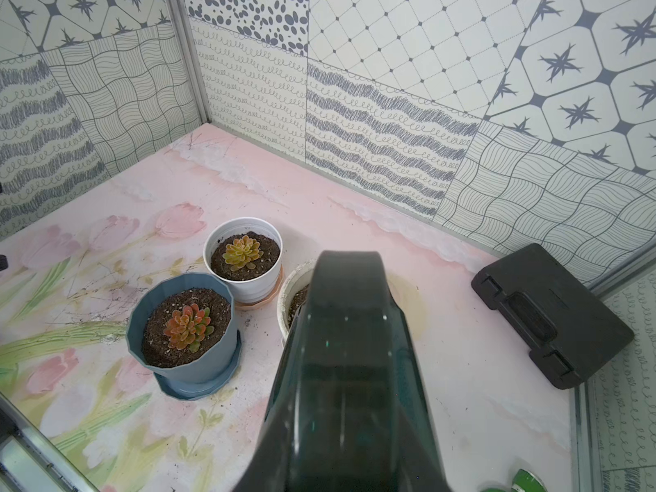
Estimate the distance between the camera and the spot at pixel (x=19, y=240). Tell me briefly.
Answer:
23.4 inches or so.
What's the distance from my viewpoint to the spot at pixel (x=219, y=126)? Tell me briefly.
Answer:
36.9 inches, roughly.
What's the camera depth reading for the spot at pixel (x=434, y=214)? Tell me briefly.
Answer:
Approximately 28.8 inches.
What's the camera's distance to the spot at pixel (x=157, y=51)? Answer in a sentence.
Answer:
I'd say 29.2 inches.
